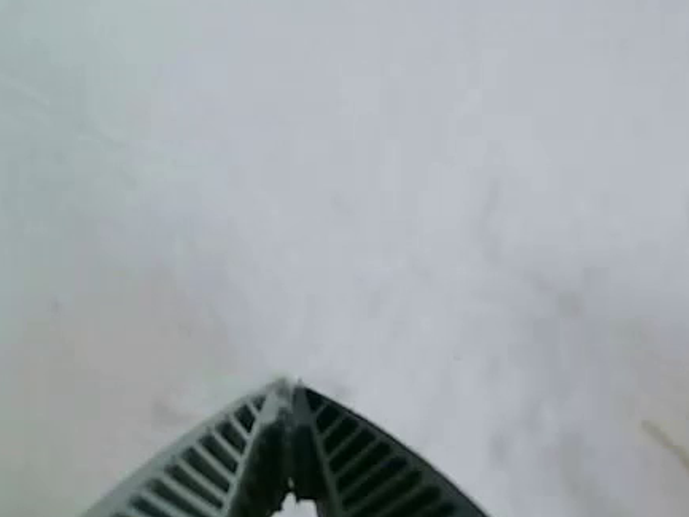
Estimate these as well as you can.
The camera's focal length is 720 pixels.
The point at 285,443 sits 11.9 cm from the camera.
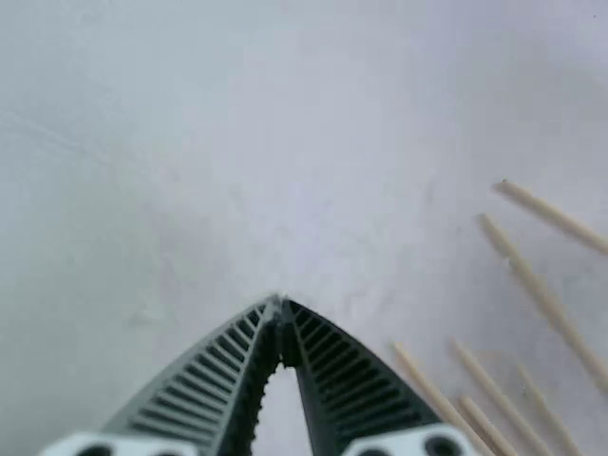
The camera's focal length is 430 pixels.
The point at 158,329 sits 18.9 cm from the camera.
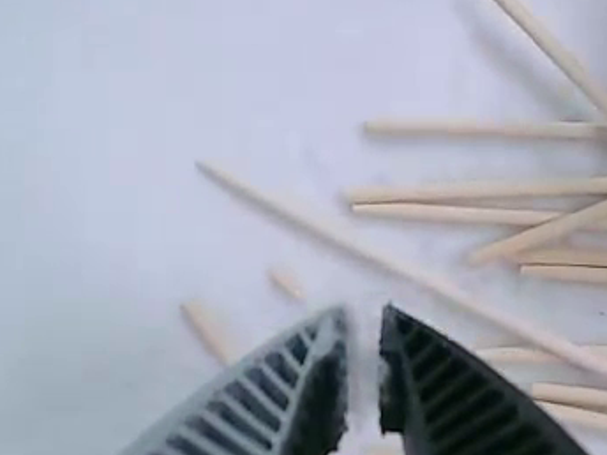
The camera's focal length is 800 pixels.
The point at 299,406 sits 11.2 cm from the camera.
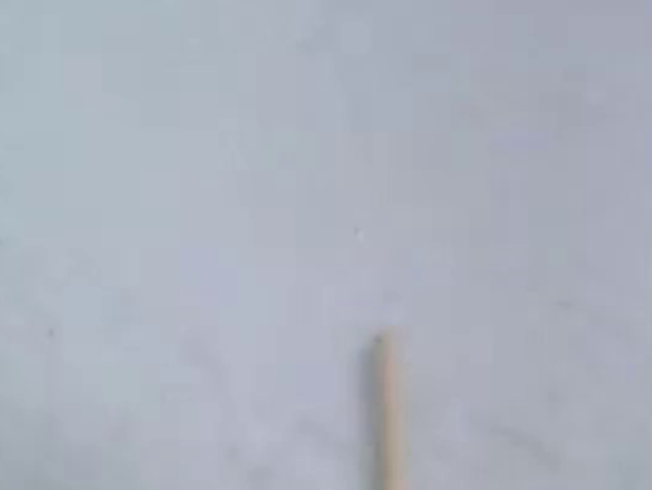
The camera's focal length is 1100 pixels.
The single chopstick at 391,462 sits 19.7 cm from the camera.
